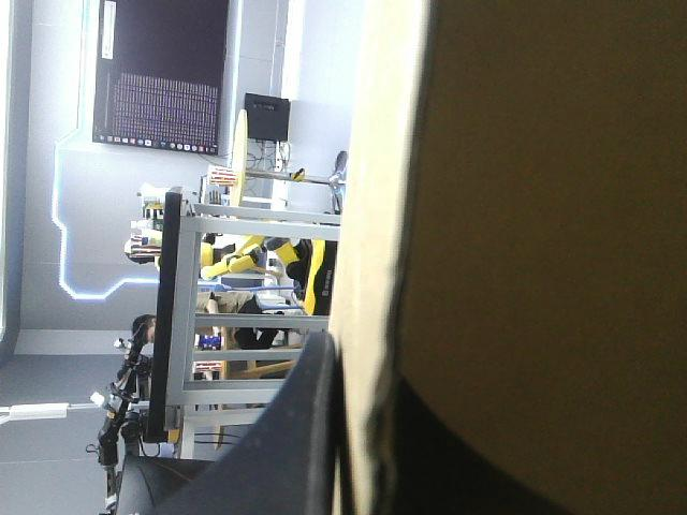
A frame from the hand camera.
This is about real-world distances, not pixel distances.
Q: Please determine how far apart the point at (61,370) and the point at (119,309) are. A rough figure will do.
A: 1.2 m.
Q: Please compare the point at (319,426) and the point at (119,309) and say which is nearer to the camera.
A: The point at (319,426).
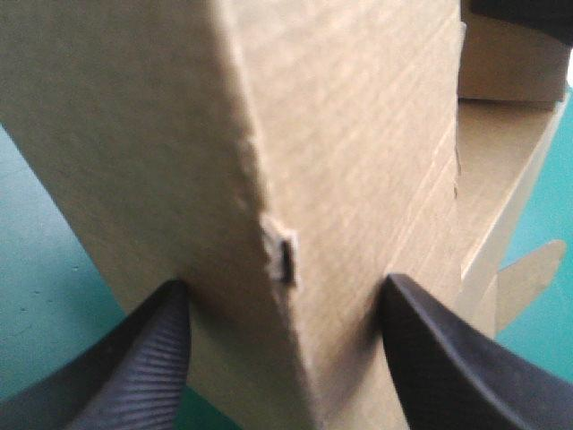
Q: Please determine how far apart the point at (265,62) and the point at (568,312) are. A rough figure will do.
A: 0.5 m.
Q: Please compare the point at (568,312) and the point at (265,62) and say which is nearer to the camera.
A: The point at (265,62).
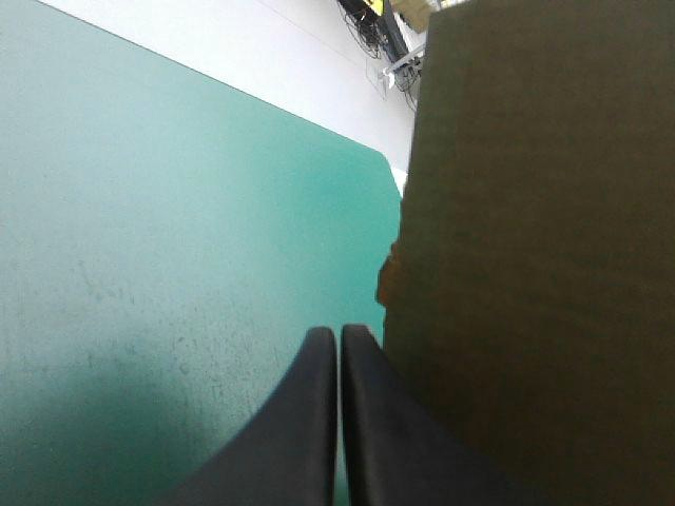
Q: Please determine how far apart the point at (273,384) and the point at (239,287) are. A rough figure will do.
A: 0.1 m.
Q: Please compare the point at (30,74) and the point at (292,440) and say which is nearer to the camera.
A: The point at (292,440).
